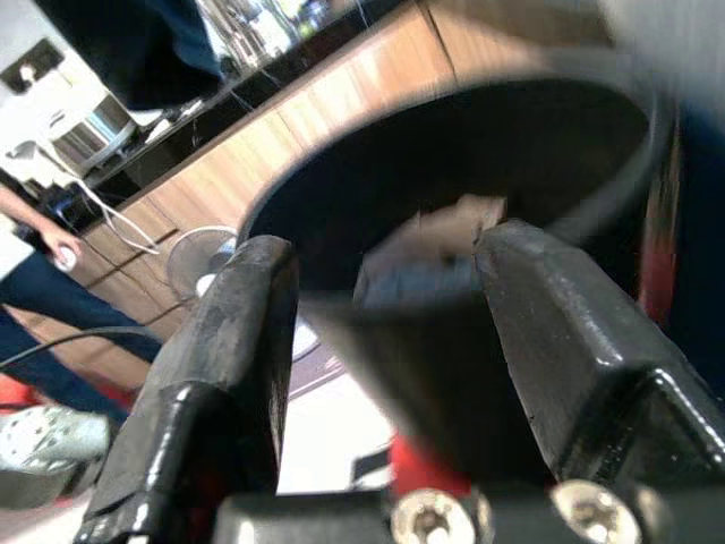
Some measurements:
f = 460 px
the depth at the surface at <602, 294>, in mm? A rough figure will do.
Close to 63 mm.
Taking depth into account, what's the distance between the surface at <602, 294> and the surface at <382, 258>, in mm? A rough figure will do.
Just about 417 mm.
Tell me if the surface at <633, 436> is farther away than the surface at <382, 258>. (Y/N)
N
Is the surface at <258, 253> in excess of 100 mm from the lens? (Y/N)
N
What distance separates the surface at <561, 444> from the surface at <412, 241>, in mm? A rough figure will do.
Estimated: 409 mm.
